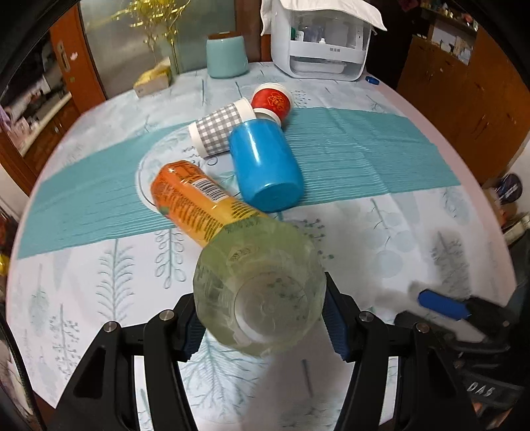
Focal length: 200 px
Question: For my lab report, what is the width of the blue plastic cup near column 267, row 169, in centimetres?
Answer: About 6 cm.

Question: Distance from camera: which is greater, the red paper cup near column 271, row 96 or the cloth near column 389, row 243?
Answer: The red paper cup.

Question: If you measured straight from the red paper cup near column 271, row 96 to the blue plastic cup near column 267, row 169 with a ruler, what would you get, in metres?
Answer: About 0.15 m.

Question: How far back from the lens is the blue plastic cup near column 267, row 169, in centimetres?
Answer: About 19 cm.

